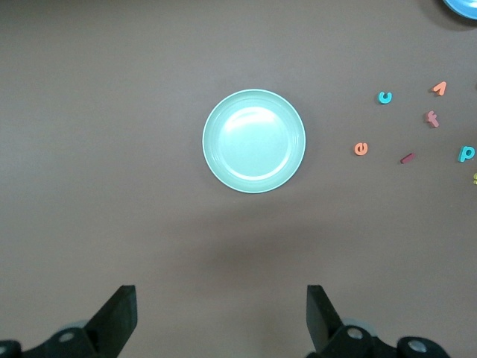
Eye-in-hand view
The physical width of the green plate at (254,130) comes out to 7.7 inches.
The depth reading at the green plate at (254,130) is 22.3 inches.
